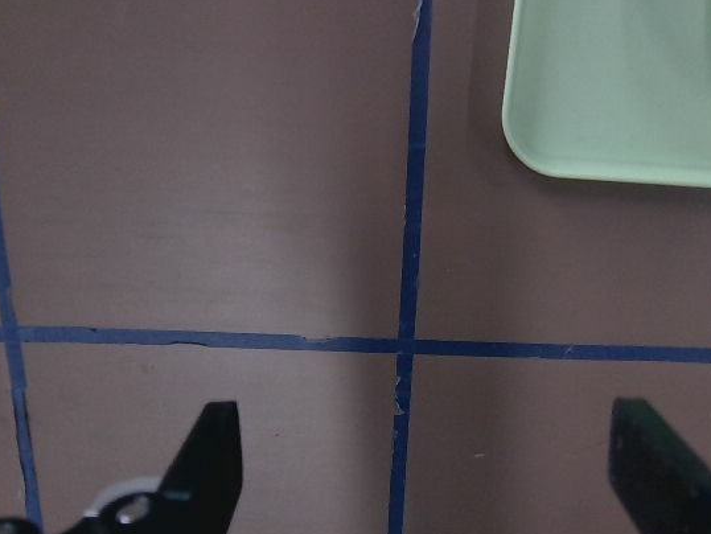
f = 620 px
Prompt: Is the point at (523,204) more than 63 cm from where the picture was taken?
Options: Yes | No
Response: No

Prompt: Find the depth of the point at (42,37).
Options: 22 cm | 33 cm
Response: 33 cm

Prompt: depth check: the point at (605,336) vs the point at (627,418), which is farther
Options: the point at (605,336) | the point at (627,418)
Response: the point at (605,336)

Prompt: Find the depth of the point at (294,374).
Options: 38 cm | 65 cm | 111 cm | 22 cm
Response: 38 cm

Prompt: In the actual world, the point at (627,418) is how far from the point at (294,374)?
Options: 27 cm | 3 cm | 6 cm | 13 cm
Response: 27 cm

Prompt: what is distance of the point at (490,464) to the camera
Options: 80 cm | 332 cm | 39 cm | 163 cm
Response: 39 cm

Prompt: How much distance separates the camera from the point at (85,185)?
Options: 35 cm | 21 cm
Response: 35 cm

